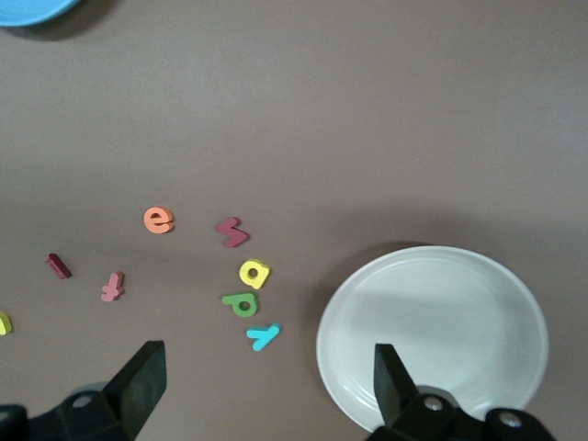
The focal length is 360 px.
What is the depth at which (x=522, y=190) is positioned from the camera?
0.307m

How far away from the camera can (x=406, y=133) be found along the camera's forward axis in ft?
1.010

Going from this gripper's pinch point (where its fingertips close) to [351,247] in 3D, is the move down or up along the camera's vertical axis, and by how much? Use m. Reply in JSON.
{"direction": "up", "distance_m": 0.036}

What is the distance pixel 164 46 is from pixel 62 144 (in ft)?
0.459

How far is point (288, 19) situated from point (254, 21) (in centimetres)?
2.9

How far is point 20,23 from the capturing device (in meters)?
0.301

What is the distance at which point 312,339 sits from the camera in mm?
356

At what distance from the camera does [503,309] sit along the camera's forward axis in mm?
322

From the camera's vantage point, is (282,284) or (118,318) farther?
(118,318)

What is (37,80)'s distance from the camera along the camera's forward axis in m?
0.333

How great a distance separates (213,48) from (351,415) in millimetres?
368

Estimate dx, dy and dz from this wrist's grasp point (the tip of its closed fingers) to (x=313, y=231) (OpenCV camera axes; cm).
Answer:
(2.7, -5.0, 17.0)

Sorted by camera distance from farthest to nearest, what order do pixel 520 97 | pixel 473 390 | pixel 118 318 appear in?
pixel 118 318, pixel 473 390, pixel 520 97

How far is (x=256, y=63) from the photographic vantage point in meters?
0.310

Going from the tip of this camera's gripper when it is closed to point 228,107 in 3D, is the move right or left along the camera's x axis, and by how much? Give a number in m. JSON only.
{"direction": "left", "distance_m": 0.050}

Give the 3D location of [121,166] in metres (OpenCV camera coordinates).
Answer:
(-0.168, -0.053, 0.341)

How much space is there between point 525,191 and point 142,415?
1.070 ft

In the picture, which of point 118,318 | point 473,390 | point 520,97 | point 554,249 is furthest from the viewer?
point 118,318

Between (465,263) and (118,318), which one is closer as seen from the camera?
(465,263)

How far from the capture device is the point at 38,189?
1.166 ft

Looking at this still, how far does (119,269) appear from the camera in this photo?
0.363 meters

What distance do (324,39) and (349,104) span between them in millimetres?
57

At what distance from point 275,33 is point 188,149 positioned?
0.419ft

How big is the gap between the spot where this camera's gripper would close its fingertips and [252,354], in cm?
21.9

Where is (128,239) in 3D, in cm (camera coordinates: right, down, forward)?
(-16.9, 1.7, 35.6)

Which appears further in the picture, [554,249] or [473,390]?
[473,390]

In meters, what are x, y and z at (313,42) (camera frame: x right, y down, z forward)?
(0.015, -0.153, 0.301)
